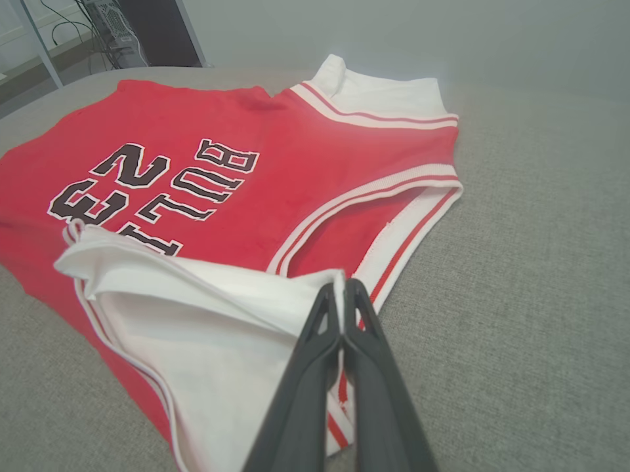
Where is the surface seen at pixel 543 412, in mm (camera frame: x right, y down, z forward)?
(89, 69, 117)

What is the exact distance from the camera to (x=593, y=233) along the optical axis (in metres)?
0.16

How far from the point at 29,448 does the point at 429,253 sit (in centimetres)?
22.7

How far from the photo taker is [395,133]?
0.767 feet

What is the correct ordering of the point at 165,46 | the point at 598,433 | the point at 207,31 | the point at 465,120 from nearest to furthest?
the point at 598,433, the point at 465,120, the point at 207,31, the point at 165,46

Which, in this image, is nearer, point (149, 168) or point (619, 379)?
point (619, 379)

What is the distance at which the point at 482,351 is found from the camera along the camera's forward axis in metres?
0.14

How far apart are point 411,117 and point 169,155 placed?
0.656 ft

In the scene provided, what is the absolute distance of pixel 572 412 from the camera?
115 mm

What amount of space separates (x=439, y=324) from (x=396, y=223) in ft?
0.21

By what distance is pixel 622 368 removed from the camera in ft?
0.39

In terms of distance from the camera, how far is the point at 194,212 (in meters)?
0.23

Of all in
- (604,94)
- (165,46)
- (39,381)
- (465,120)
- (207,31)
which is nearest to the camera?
(39,381)

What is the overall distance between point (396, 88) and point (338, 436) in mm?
298

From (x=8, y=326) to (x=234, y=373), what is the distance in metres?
0.18

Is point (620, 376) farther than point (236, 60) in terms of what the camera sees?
No

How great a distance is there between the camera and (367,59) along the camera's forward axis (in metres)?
0.61

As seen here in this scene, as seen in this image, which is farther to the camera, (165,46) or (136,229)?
(165,46)

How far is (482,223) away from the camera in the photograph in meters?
0.18

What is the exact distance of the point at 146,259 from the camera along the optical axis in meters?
0.13

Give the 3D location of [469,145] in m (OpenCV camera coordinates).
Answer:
(0.115, -0.067, 0.231)

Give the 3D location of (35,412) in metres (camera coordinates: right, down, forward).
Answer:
(-0.147, 0.093, 0.171)

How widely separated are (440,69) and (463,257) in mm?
514
